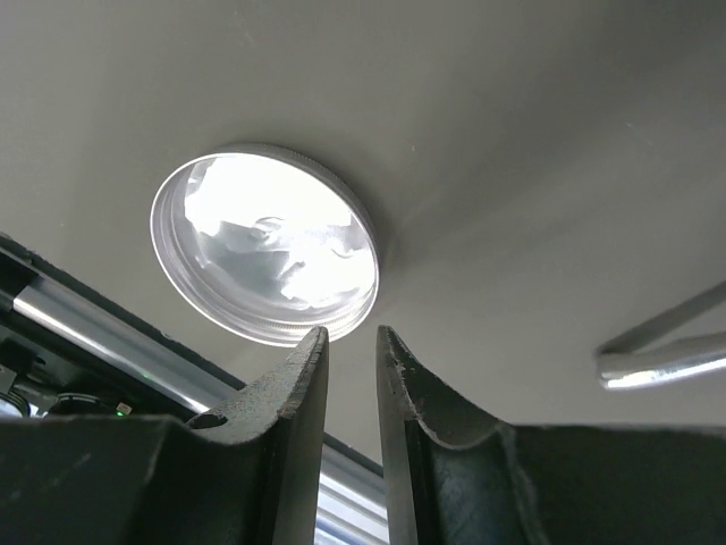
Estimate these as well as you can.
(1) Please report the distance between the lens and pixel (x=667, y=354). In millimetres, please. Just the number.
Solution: 154
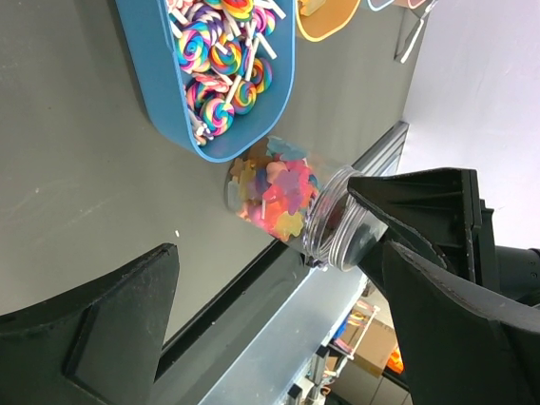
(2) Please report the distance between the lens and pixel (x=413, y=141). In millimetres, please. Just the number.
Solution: 796
